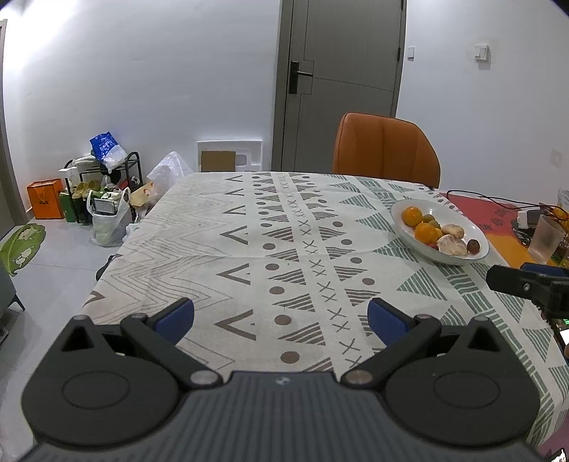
| camera depth of the surface at [451, 128] | 1127 millimetres |
| further back: the surface at [77, 187] or the surface at [243, 289] | The surface at [77, 187] |
| estimated 3D distance, the surface at [388, 336] to the surface at [445, 293] | 283 millimetres |
| the surface at [445, 293] z-depth | 325 millimetres |
| the surface at [275, 168] observed depth | 1866 millimetres |
| which farther the surface at [194, 41] or the surface at [388, 336] | The surface at [194, 41] |
| the surface at [243, 289]–the surface at [77, 187] distance | 2084 millimetres |
